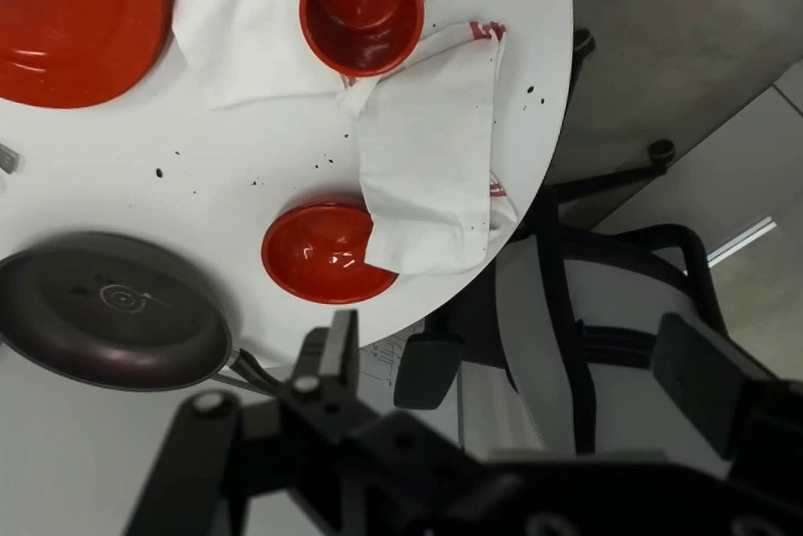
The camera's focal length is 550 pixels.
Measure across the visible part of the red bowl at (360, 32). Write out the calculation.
Real span ≈ 8.9 cm
Edge pixels: (305, 38), (418, 38)
Span in pixels = 418 − 305 = 113 px
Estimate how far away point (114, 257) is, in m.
0.689
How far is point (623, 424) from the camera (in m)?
0.782
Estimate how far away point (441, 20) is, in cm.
49.8
